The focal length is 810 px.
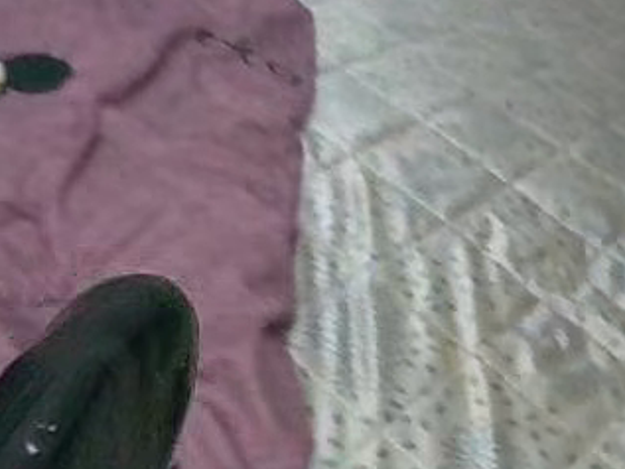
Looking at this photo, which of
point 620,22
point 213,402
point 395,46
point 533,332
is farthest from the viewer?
point 620,22

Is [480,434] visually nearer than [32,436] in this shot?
No

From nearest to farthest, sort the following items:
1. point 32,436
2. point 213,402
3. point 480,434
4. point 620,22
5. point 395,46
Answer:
point 32,436 → point 213,402 → point 480,434 → point 395,46 → point 620,22

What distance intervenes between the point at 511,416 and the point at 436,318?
8.5cm

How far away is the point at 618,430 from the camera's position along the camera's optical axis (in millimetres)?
500

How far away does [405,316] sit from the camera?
0.53 m

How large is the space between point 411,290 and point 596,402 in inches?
5.76

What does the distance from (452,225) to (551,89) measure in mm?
282

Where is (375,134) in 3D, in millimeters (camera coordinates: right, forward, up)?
(55, 676, 83)

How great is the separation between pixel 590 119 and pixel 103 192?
500 mm

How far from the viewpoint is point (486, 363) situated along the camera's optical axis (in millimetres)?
516

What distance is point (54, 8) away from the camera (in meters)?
0.66

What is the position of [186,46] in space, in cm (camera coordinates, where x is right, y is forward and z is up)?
(-9.8, 66.1, 15.0)

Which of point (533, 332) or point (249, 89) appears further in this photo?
point (249, 89)

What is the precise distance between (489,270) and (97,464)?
1.754 ft

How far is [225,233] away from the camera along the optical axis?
19.61 inches

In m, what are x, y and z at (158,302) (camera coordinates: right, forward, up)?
(-0.017, 0.093, -0.008)

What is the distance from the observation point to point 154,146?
22.05 inches

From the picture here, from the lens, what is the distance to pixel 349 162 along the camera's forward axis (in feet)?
2.10

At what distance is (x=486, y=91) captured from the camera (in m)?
0.78

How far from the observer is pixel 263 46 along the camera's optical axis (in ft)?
2.29

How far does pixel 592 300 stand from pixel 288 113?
275 mm
